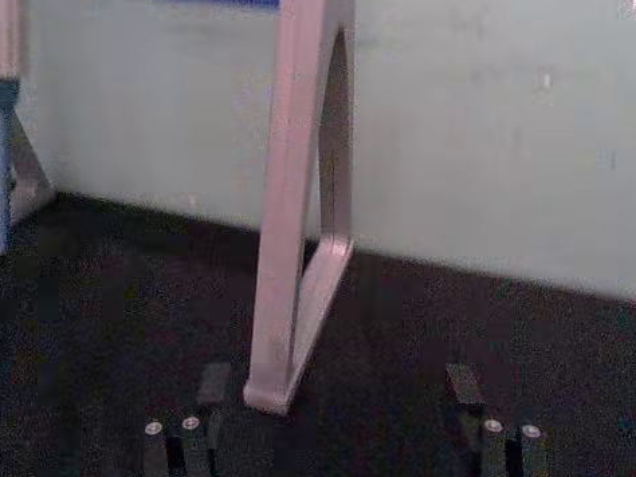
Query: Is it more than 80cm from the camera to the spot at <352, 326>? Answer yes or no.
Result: No.
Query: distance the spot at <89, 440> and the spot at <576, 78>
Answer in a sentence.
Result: distance from the spot at <89, 440> to the spot at <576, 78> is roughly 35.6cm
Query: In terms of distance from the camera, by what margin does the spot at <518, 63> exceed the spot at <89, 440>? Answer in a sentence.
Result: The camera's distance to the spot at <518, 63> is greater than its distance to the spot at <89, 440> by 5.8cm.
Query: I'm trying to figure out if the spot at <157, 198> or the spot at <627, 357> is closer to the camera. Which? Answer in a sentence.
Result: Between the spot at <157, 198> and the spot at <627, 357>, the one that comes first in depth is the spot at <627, 357>.
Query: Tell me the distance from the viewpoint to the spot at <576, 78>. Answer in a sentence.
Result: Seen from the camera, the spot at <576, 78> lies at a depth of 33.2cm.
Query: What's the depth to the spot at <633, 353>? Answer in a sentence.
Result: Looking through the camera, the spot at <633, 353> is about 34.8cm away.
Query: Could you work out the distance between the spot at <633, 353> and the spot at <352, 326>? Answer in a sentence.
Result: As the crow flies, the spot at <633, 353> to the spot at <352, 326> is 18.4cm.
